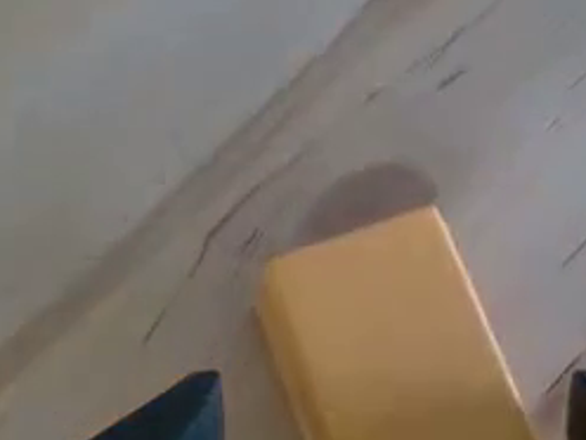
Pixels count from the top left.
Depth check: is the spot at (464, 199) in front of the spot at (575, 424) from the camera's point of view? Answer: no
What's the depth to the spot at (379, 79)? Use mm. Number only. Answer: 156
Say the depth of the spot at (499, 79). Use mm. Number only. Answer: 158
How far is the spot at (350, 162) from me, looking through this camera? Use mm. Number only. Answer: 150
